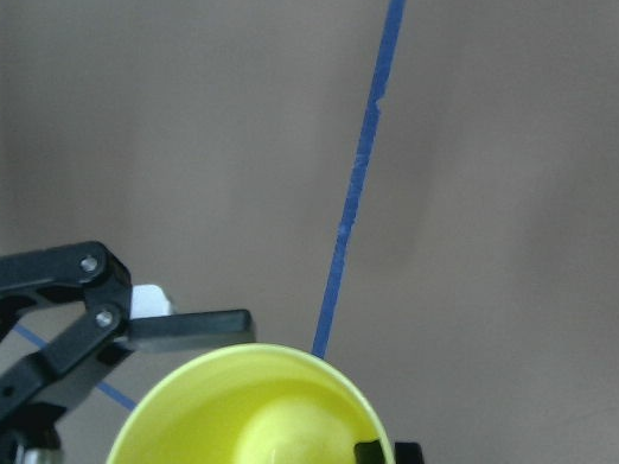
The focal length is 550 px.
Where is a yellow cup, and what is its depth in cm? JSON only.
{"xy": [255, 404], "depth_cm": 19.1}
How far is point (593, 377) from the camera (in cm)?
27.8
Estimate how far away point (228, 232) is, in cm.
38.7
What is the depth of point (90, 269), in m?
0.172
